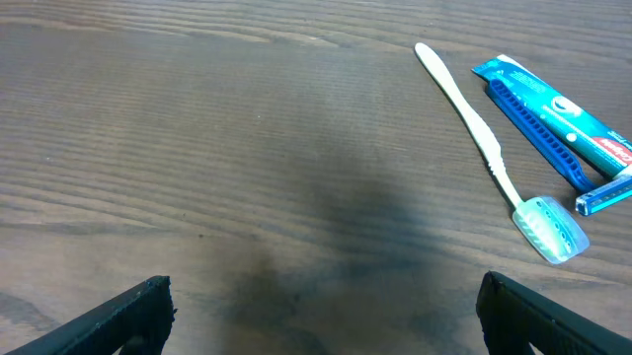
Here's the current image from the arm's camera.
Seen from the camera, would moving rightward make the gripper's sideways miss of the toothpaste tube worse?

no

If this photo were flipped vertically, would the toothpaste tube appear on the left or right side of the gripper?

right

